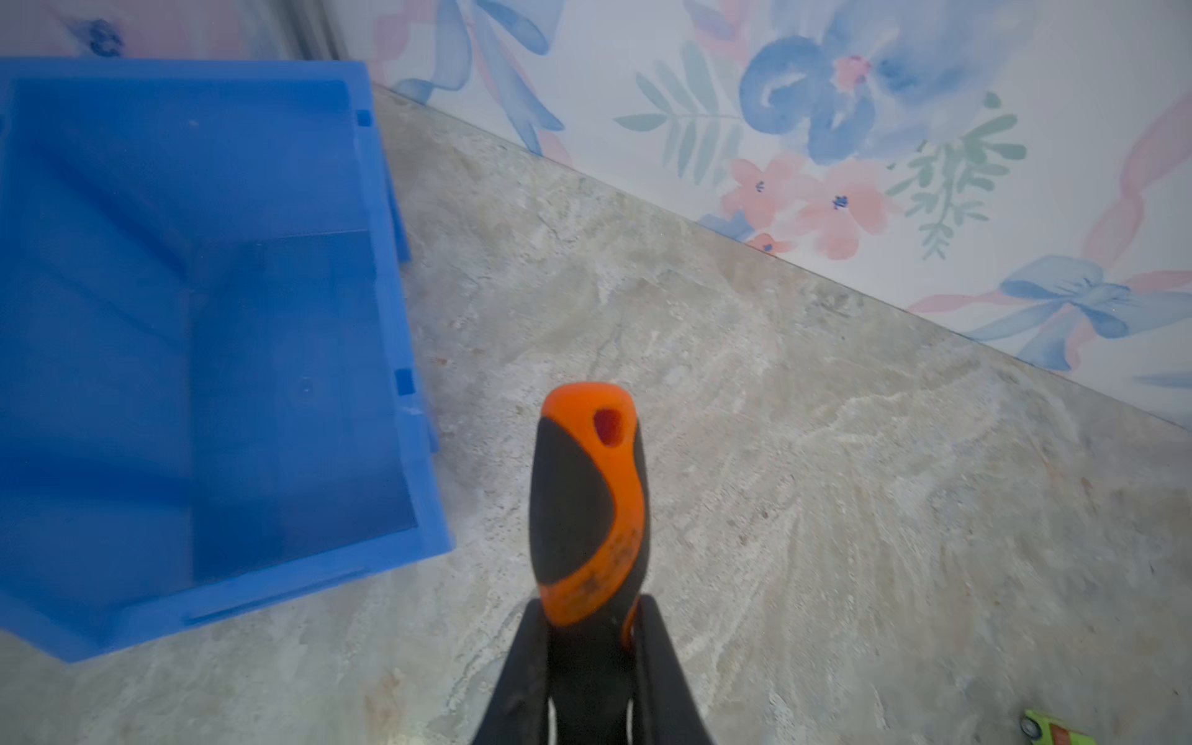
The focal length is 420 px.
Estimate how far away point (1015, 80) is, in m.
0.26
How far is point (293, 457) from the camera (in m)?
0.26
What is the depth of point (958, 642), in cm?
31.6
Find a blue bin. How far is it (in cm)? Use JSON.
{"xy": [217, 438], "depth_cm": 25.1}
